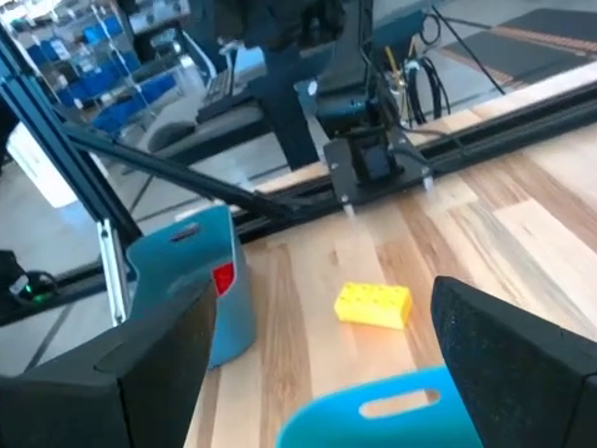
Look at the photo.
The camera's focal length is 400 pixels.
Is the yellow block positioned to the left or right of the gripper in this frame?
(1) left (2) right
-> 2
How much do I need to move up or down, in my own frame, to center the gripper on the yellow block?
(1) 0.137 meters down (2) 0.137 meters up
-> 1
How far to go forward till I'm level with the yellow block?
(1) 0.219 meters (2) 0.464 meters
-> 1
